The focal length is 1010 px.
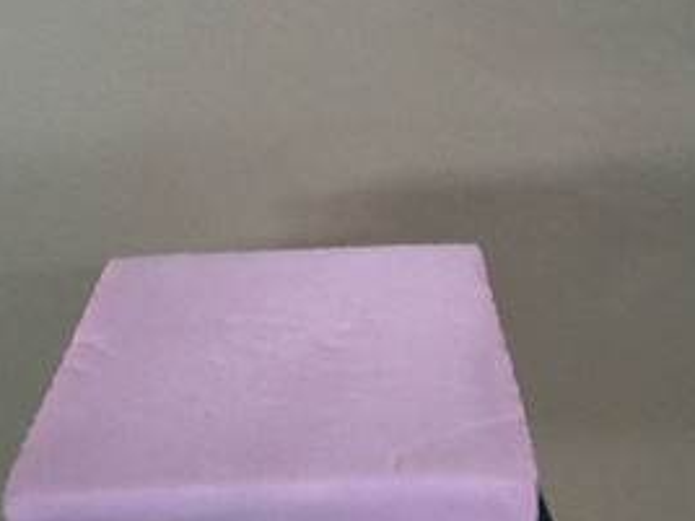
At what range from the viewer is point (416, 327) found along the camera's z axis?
145 mm

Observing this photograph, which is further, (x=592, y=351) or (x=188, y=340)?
(x=592, y=351)

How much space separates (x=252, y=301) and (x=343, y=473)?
0.138ft

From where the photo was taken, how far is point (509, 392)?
13.2cm

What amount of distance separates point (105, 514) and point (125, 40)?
0.124 meters

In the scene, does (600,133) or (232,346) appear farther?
(600,133)

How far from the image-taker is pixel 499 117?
22.0 cm

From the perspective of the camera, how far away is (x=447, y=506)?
11.7 cm

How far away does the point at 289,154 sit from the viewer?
0.223m

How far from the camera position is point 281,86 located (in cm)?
21.7

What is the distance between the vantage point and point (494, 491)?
0.383 feet

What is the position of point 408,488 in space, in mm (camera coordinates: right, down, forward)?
(7, 26, 117)

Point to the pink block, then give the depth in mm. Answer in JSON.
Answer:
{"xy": [270, 413], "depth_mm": 129}

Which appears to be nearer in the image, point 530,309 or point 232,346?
point 232,346

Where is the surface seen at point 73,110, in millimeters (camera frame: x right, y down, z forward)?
(-60, -33, 218)

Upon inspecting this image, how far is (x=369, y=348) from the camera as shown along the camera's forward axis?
14.1cm

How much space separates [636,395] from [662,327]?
0.061 feet

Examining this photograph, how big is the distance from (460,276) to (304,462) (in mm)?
49
